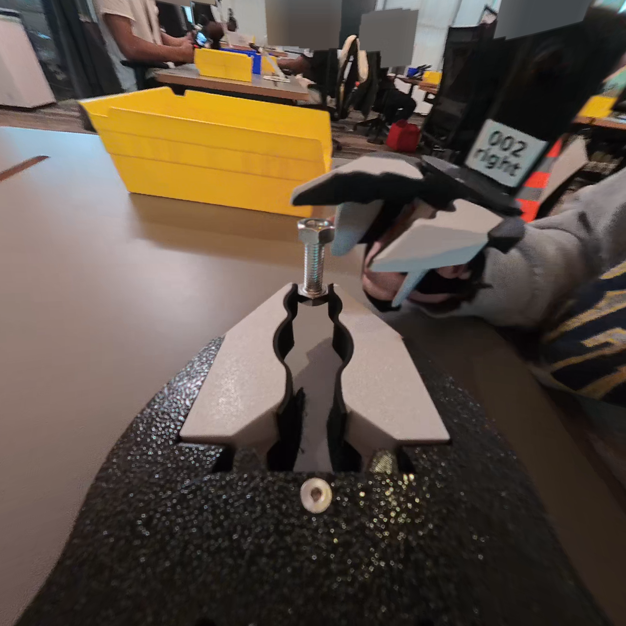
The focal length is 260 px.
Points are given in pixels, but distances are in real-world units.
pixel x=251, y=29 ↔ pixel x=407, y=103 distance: 3.33 metres
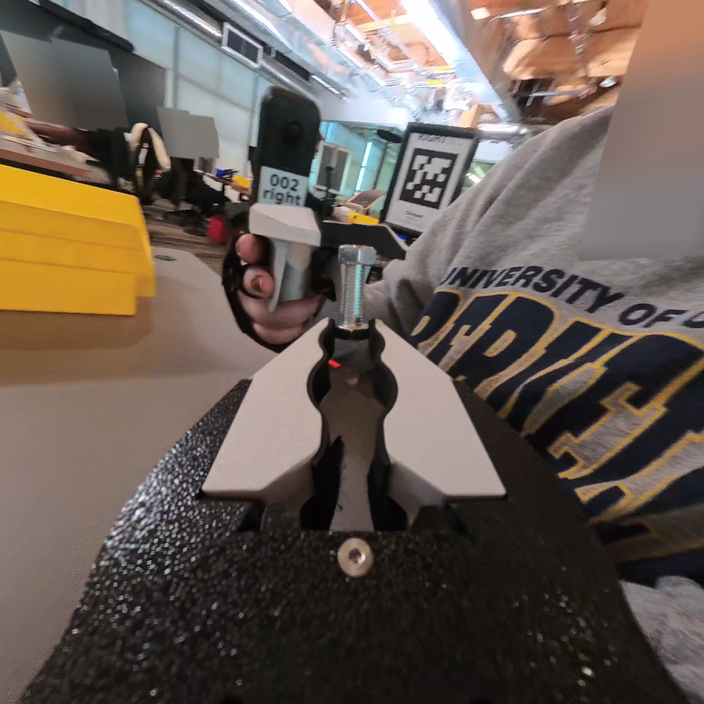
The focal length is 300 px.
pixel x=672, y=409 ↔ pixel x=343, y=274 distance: 0.21 metres
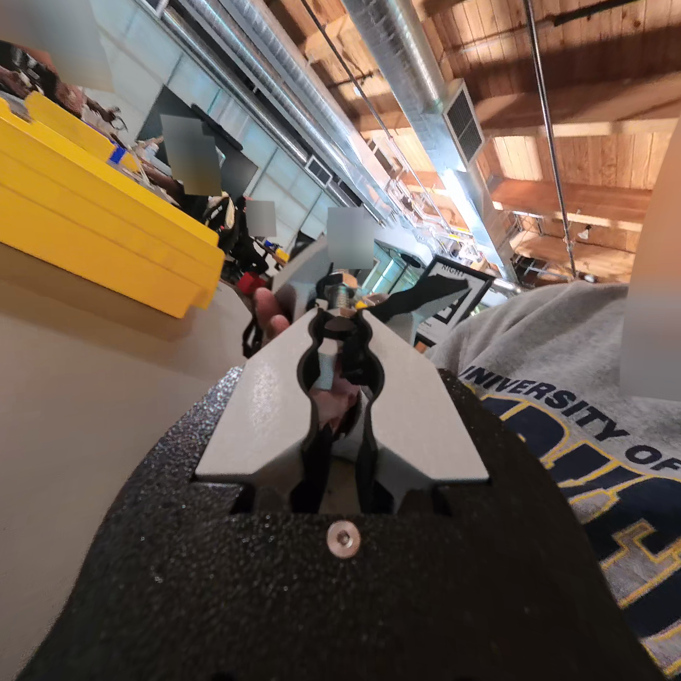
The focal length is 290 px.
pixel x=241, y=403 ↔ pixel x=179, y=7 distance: 6.85 metres
